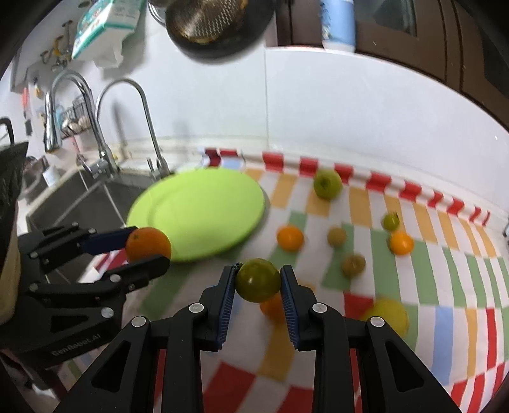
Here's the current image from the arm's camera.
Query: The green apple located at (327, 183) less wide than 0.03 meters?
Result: no
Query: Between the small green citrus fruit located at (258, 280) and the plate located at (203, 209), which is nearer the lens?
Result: the small green citrus fruit
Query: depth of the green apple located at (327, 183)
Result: about 28.8 centimeters
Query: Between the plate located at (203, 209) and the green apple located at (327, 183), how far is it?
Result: about 19.8 centimeters
